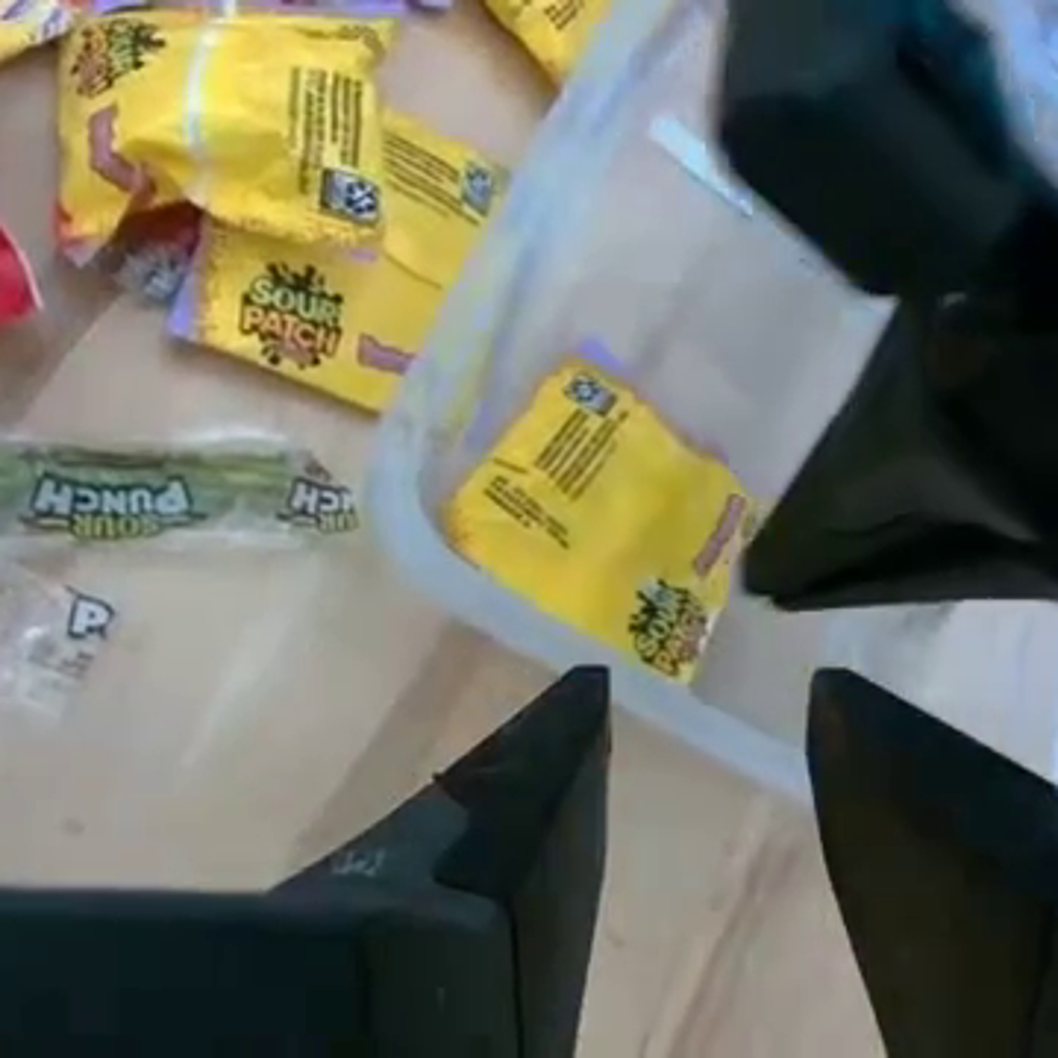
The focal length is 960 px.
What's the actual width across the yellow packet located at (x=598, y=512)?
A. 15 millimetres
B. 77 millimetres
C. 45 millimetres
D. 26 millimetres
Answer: B. 77 millimetres
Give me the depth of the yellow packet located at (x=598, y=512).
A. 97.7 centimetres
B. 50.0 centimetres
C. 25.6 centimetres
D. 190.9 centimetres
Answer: C. 25.6 centimetres
